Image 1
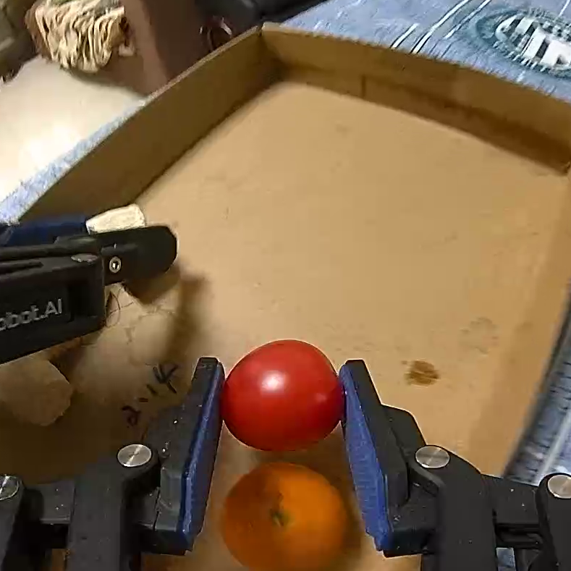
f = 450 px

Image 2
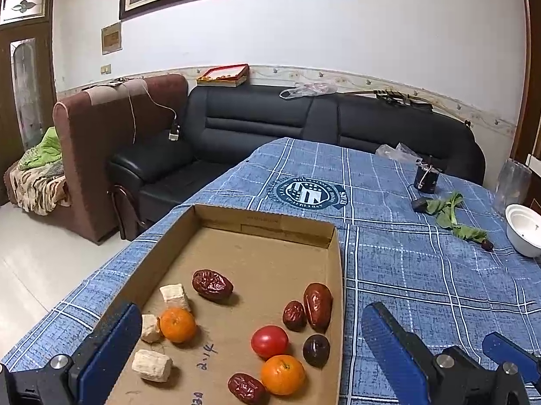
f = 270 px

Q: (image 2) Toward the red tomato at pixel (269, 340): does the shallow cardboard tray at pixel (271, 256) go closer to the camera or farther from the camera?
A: closer
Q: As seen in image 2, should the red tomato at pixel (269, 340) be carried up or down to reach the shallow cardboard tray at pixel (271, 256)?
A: up
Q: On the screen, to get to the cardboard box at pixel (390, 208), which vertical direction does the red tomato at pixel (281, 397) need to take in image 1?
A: up
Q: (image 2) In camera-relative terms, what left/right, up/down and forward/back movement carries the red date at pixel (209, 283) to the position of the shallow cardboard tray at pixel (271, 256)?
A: right 6.8 cm, then up 2.0 cm, then forward 7.4 cm
